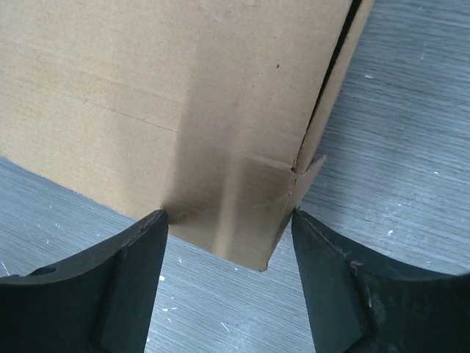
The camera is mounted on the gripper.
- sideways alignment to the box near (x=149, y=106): left: 3cm
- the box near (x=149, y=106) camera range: 13cm
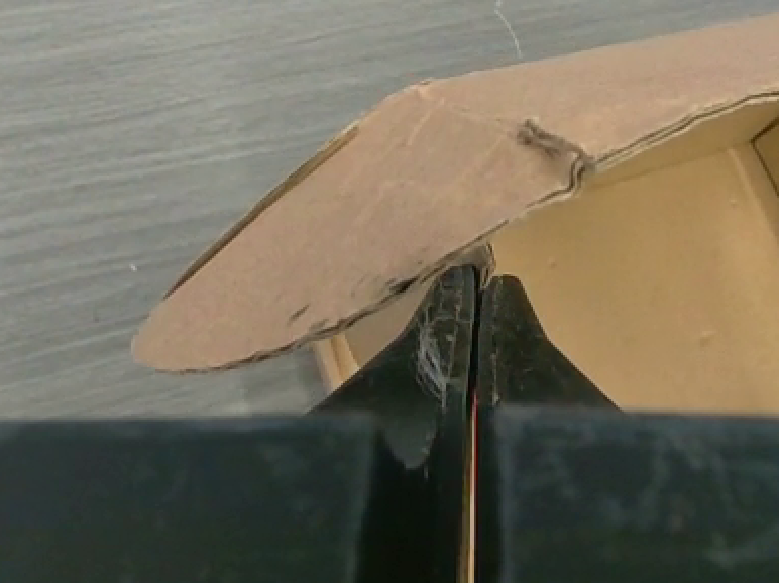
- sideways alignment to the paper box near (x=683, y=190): right: 11cm
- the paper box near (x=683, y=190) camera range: 40cm
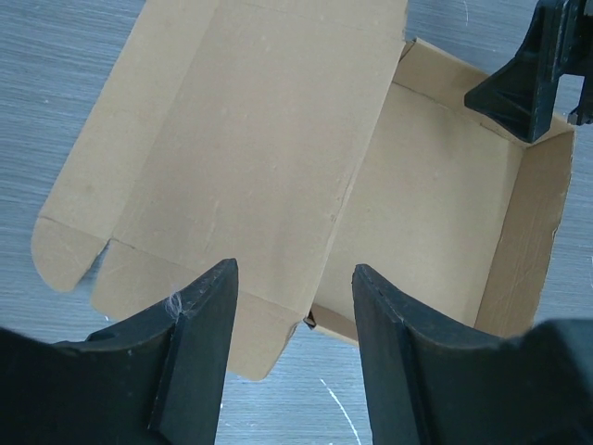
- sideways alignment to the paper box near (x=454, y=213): right: 17cm
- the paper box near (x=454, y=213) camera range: 38cm
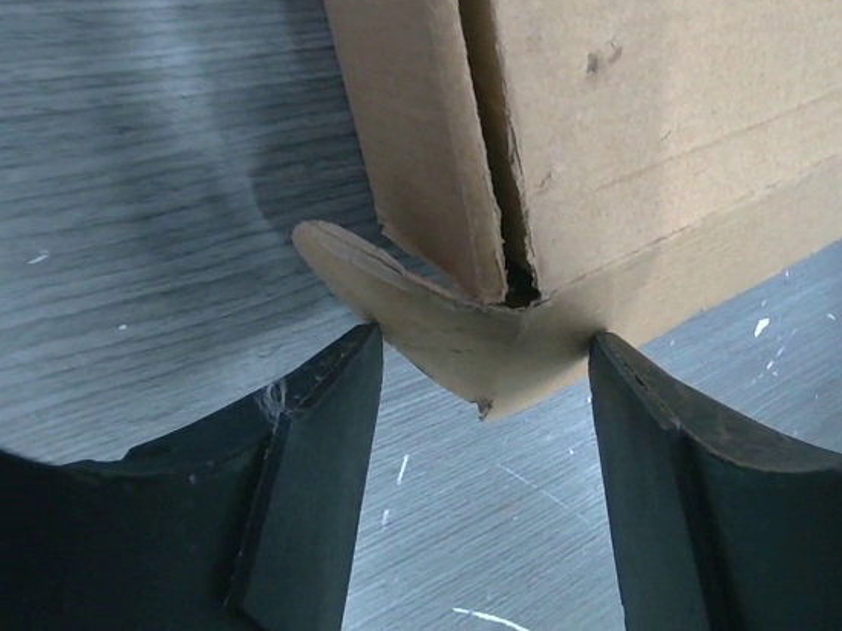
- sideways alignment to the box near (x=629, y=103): right: 3cm
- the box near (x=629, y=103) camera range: 11cm
